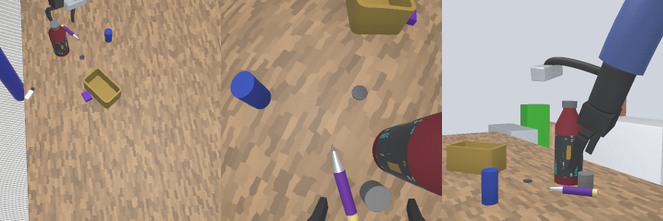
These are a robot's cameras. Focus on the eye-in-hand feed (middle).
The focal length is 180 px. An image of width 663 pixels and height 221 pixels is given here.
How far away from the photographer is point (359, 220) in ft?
0.592

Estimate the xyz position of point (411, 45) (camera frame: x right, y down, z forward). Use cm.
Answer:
(11.1, -10.0, 22.8)

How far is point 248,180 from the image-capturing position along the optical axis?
19.0cm

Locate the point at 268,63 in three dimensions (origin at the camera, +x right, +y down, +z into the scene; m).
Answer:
(-0.084, -0.062, 0.219)

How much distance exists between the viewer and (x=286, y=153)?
7.74 inches

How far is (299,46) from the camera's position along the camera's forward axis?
22.4cm

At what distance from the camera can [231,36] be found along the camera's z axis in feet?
0.750

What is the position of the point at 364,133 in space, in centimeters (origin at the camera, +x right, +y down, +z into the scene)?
(3.8, 2.7, 20.2)

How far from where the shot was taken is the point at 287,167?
0.193 metres

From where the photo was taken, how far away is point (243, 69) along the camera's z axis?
0.713 ft

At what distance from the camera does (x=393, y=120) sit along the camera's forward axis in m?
0.205

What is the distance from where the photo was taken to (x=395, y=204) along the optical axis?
0.604 ft
